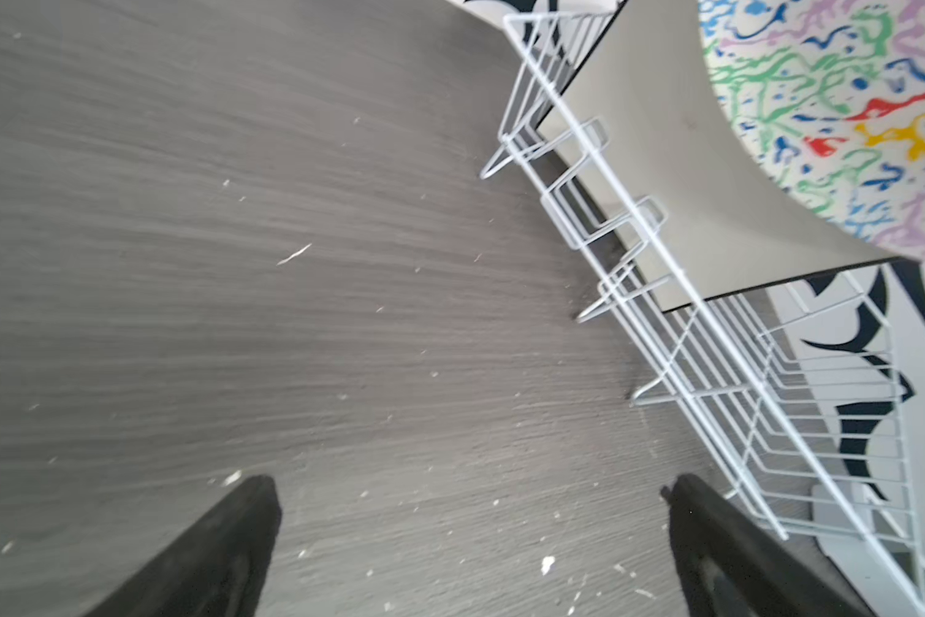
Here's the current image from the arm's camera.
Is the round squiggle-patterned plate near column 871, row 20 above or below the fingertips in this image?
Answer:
above
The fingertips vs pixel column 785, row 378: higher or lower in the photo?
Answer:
lower
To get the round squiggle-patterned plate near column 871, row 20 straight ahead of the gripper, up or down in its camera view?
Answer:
up
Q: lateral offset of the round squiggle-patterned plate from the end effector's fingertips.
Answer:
right by 18.3 cm
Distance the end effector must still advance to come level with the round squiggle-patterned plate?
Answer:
about 14.6 cm
